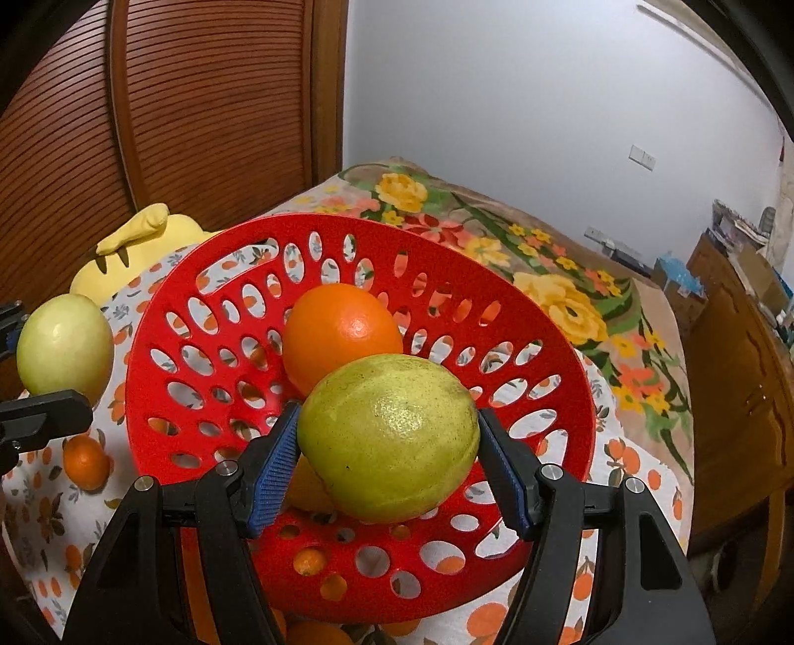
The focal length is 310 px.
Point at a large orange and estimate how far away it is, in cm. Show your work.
Position in the image: (335, 325)
Endpoints: (282, 354), (385, 308)
Span in the image = sqrt((385 - 282)^2 + (354 - 308)^2) = 113 px
Actual span ≈ 7.0 cm
Distance = focal length * actual span / span in the image = 310 * 7.0 / 113 = 19.2 cm
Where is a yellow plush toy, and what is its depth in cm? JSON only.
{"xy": [153, 233], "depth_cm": 51.2}
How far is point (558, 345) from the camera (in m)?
0.15
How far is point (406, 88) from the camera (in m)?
1.52
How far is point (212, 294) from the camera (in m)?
0.19
